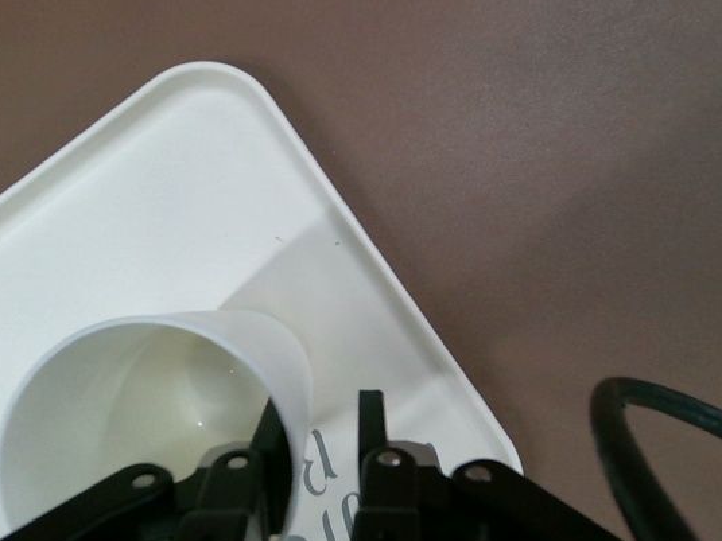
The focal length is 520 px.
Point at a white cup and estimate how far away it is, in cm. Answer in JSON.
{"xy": [139, 388], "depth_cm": 19.0}
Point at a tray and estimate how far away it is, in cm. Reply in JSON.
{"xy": [190, 202], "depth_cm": 21.2}
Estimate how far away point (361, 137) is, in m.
0.209
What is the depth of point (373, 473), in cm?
11.2
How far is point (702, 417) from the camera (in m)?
0.196
